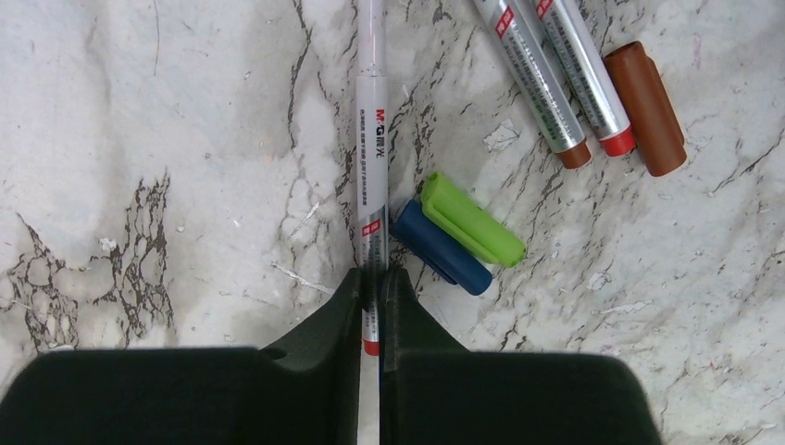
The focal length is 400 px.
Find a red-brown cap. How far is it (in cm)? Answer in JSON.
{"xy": [576, 157], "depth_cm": 12.8}
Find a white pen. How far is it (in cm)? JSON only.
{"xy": [371, 76], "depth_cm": 12.4}
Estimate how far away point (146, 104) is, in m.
0.131
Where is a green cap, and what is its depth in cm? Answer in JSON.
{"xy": [451, 209], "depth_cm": 13.2}
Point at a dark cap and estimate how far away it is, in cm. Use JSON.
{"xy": [633, 71], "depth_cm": 11.9}
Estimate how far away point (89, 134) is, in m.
0.134
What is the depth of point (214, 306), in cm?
15.6
